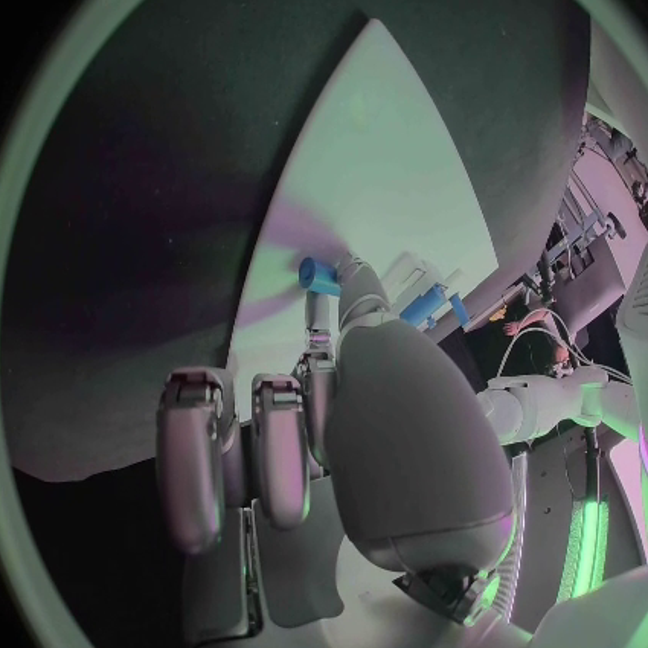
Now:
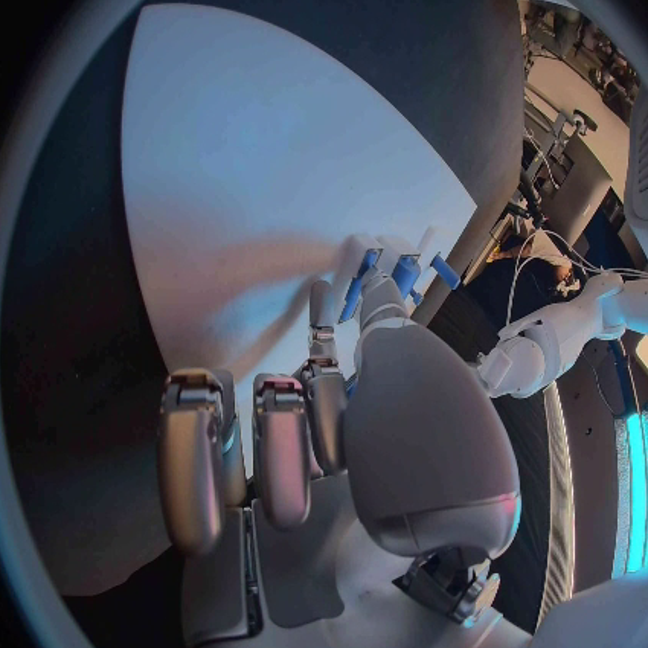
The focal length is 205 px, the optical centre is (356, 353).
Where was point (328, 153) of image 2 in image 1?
[420, 188]
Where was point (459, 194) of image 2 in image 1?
[487, 251]
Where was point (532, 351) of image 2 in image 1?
[513, 407]
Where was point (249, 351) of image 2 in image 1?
[303, 303]
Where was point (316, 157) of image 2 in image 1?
[412, 187]
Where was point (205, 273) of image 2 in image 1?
[312, 225]
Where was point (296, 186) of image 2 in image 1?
[393, 200]
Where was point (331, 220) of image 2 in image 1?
[401, 233]
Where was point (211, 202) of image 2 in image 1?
[344, 179]
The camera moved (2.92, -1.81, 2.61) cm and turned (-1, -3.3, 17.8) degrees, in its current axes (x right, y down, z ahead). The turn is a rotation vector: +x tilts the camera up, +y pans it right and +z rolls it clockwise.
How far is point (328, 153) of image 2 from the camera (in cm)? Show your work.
Match in image 1: (420, 188)
Lens distortion: too large to triangulate
Depth ≈ 7.2 cm
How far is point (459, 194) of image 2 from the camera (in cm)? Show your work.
Match in image 1: (487, 251)
Lens distortion: too large to triangulate
Depth ≈ 19.3 cm
